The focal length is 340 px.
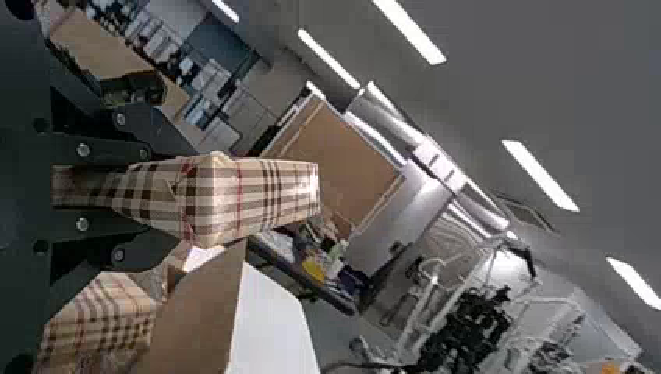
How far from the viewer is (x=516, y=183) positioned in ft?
13.80

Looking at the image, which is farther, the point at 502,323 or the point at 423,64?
the point at 423,64

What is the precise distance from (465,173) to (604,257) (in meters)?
2.02

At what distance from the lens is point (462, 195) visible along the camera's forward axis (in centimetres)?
518.3

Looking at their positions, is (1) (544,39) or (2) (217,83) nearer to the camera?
(1) (544,39)

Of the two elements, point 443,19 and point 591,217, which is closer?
point 443,19

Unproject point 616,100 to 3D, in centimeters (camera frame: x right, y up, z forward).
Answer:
(187.3, 56.8, 223.9)

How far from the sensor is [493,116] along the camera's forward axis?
130.29 inches

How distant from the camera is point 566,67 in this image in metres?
2.29

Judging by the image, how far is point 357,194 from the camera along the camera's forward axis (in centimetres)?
375.7

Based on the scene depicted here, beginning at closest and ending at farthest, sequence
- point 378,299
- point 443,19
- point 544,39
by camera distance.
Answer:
point 544,39, point 443,19, point 378,299

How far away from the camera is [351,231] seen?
12.497ft

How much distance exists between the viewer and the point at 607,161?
2790 mm

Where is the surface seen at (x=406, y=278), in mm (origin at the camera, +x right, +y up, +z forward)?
(984, -1301, 4738)

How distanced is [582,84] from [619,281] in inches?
149.72

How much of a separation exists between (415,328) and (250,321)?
3108mm

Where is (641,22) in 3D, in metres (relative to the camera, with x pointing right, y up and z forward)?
(1.588, 0.847, 1.753)

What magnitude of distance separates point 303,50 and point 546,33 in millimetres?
3982

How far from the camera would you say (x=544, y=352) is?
3.29m

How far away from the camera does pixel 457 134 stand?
413.9 cm

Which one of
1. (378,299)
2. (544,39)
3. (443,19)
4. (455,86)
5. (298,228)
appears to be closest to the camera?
(298,228)

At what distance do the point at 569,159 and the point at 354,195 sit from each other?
208.6 cm

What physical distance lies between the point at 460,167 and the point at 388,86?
1694 millimetres
